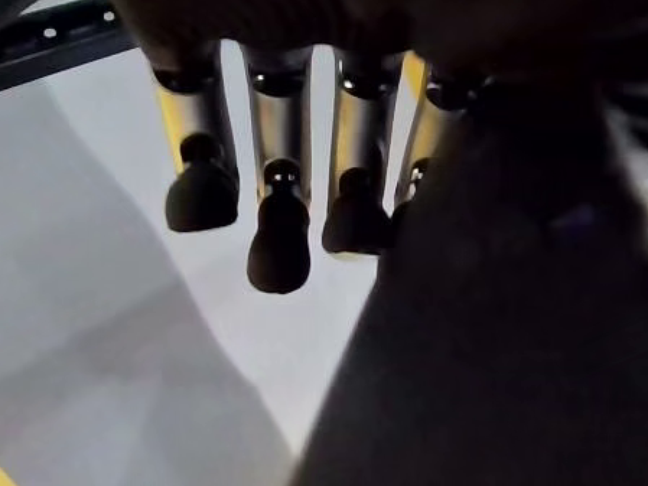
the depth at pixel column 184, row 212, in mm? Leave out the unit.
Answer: 121
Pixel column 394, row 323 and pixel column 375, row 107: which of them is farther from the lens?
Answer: pixel column 375, row 107
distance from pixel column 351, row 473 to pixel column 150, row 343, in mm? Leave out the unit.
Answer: 499
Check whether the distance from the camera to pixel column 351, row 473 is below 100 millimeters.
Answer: Yes.
